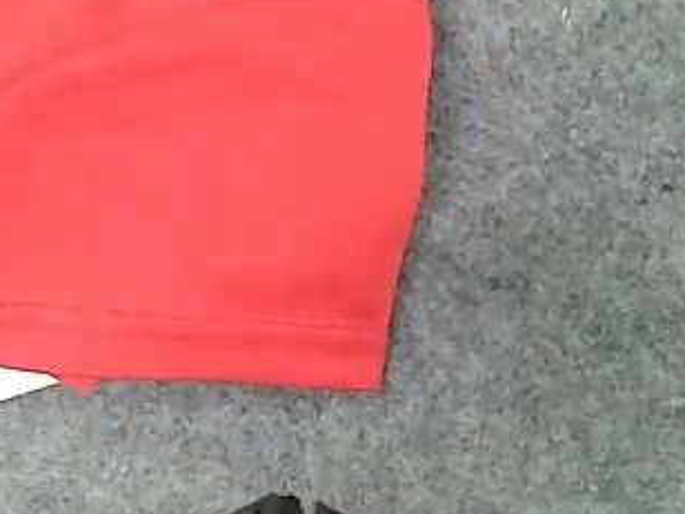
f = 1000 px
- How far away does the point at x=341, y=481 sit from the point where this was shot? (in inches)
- 9.8 in
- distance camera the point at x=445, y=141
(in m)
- 0.270 m
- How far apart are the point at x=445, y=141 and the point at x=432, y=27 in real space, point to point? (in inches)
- 1.1 in
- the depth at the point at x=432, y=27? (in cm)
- 26.2 cm
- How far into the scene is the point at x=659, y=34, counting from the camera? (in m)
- 0.281 m
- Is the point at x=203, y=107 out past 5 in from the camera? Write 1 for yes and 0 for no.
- 1
